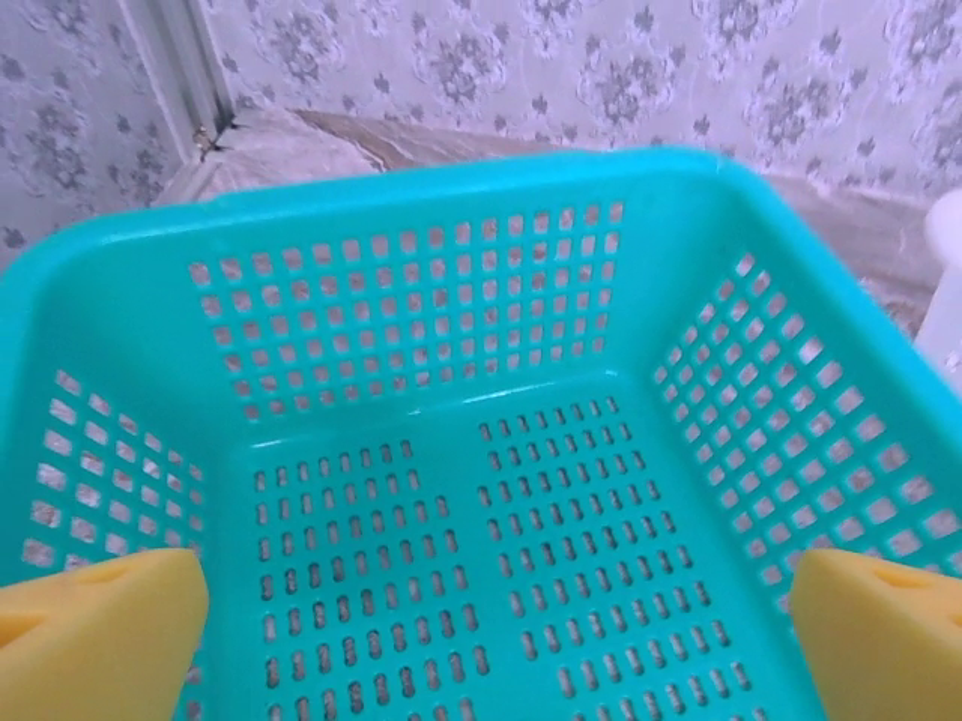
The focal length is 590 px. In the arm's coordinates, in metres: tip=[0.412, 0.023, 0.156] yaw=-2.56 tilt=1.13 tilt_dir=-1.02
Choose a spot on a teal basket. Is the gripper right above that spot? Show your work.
Teal basket: pixel (453, 197)
Going straight down, the gripper lands at: (472, 718)
Offset right in the image ≈ -0.013 m
Offset up in the image ≈ 0.145 m
Image right, in the arm's axes = (cos(yaw), sin(yaw)) = (cos(-2.56), sin(-2.56)) = (-0.836, -0.549)
Image up, in the arm's axes = (-sin(yaw), cos(yaw)) = (0.549, -0.836)
Move = offset right · image right + offset up · image up = -0.013 · (-0.836, -0.549) + 0.145 · (0.549, -0.836) = (0.090, -0.114) m
Goal = tip + move = (0.412, 0.023) + (0.090, -0.114) = (0.502, -0.091) m
Length of the move = √(0.090² + (-0.114)²) = 0.145 m
Lined up (within 0.02 m)? 0.145 ≥ 0.02, so no
